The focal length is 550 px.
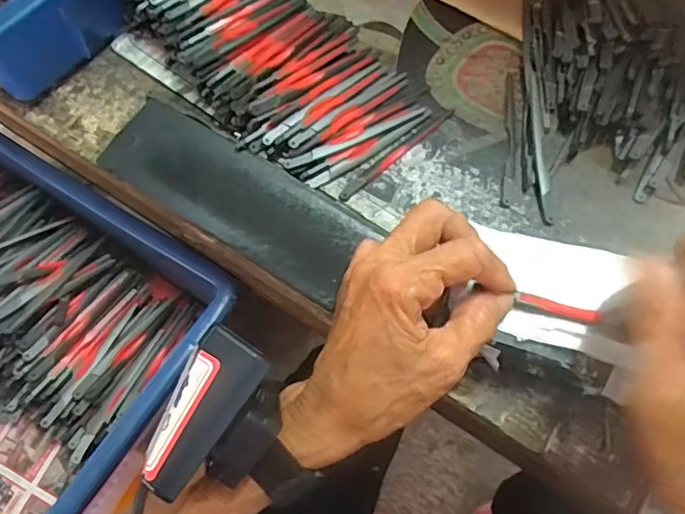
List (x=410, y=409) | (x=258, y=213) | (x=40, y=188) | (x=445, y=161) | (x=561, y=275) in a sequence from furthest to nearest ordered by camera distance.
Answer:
(x=40, y=188) → (x=445, y=161) → (x=258, y=213) → (x=561, y=275) → (x=410, y=409)

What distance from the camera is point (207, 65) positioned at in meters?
0.35

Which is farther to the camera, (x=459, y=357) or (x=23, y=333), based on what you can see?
(x=23, y=333)

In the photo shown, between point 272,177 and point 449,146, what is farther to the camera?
point 449,146

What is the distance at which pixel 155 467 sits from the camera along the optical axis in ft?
0.72

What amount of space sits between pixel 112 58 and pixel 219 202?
145mm

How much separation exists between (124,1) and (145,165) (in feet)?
0.39

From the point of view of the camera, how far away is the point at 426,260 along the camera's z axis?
24.4cm

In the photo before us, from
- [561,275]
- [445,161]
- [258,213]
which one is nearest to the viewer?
[561,275]

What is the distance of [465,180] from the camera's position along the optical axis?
36.2 cm

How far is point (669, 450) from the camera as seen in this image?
0.672ft

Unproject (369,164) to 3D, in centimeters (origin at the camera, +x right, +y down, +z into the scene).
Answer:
(1.6, -6.0, 35.9)

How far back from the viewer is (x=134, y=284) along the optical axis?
0.41 metres

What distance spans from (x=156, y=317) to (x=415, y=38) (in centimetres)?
27.7

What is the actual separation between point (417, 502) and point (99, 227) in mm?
676

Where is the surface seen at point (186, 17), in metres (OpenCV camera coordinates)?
(-0.105, -0.160, 0.359)

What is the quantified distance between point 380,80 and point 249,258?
158mm

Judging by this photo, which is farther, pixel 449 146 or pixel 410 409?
pixel 449 146

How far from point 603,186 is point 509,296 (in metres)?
0.14

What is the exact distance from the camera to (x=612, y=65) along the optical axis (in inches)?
14.43

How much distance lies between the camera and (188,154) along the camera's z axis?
0.34m

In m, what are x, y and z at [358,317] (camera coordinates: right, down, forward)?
(0.006, 0.026, 0.243)

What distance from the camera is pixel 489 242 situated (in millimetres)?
297
